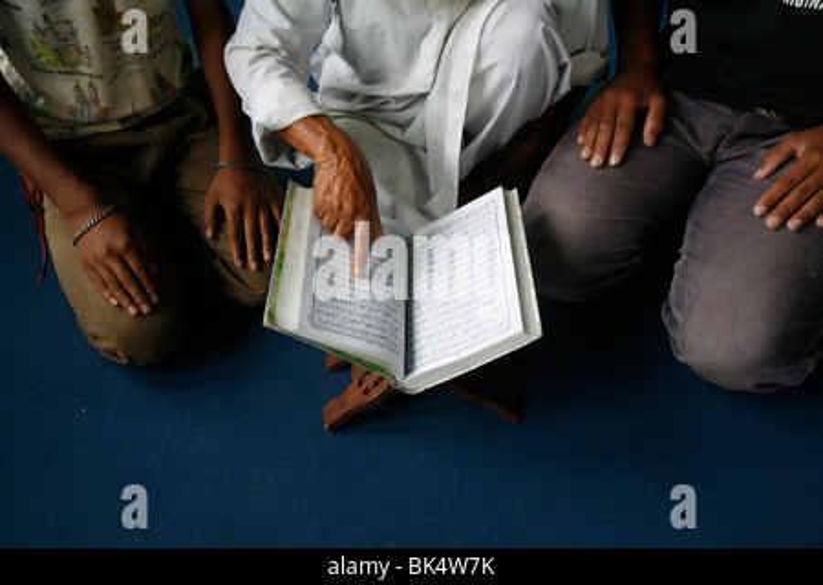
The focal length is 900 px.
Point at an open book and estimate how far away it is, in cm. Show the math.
Position in the image: (410, 289)
Opposite edges: (271, 289), (534, 293)
Span in pixels = √((534 - 271)² + (293 - 289)²) = 263 px
Real span ≈ 31.0 cm
Distance = focal length × real span / span in pixels = 900 × 31.0 / 263 = 106.1 cm
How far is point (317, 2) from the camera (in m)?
1.134
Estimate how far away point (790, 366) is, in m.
1.205
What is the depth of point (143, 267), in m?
1.229
